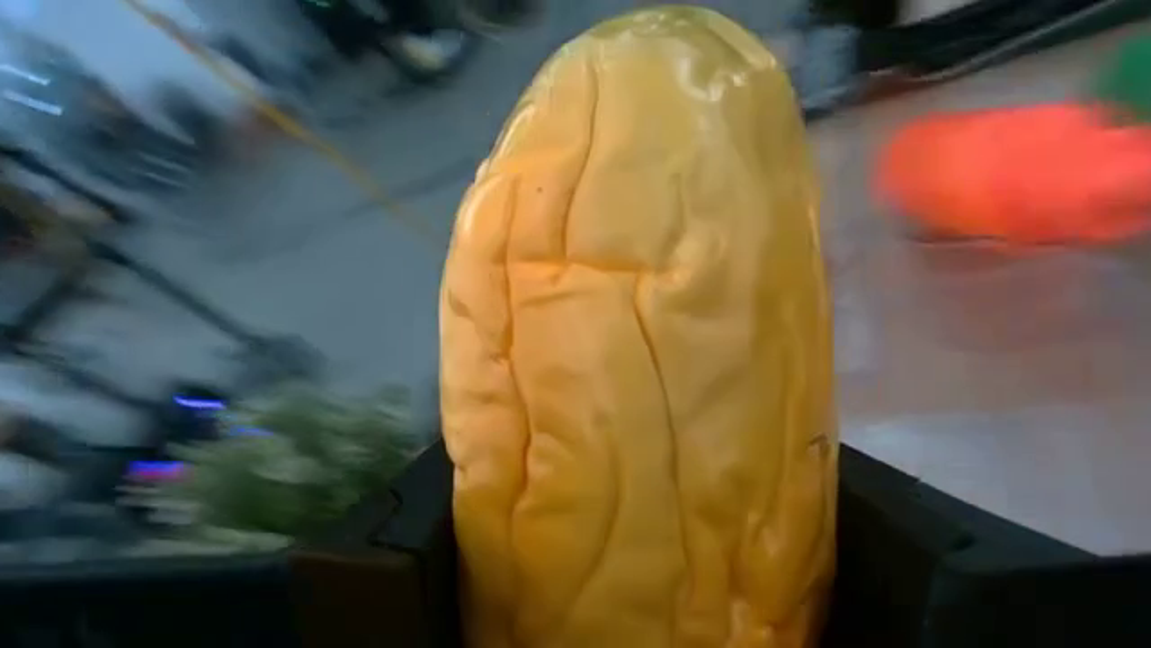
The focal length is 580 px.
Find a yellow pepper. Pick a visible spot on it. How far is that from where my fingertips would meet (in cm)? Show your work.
Where the fingertips would meet: pixel (634, 431), depth ≈ 11.0 cm
Yellow pepper: pixel (641, 434), depth ≈ 6.4 cm
Ahead = object depth - fingertip depth = 6.4 - 11.0 = -4.6 cm
Right of the fingertips ≈ -0.3 cm
Down from the fingertips ≈ -0.7 cm
Total distance = sqrt(ahead^2 + right^2 + down^2) = sqrt((-4.6)^2 + (-0.3)^2 + (-0.7)^2) = 4.7 cm
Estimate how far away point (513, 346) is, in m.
0.07
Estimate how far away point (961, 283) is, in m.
0.37
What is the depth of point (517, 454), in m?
0.07
